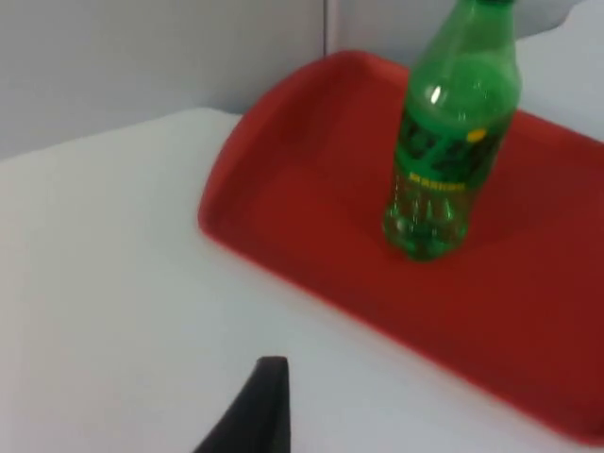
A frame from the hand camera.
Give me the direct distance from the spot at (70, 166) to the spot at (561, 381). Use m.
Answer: 0.431 m
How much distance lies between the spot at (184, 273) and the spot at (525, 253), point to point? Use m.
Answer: 0.267 m
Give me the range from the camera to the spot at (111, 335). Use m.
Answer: 0.428 m
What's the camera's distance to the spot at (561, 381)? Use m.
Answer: 0.400 m
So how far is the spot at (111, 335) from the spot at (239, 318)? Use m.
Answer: 0.094 m
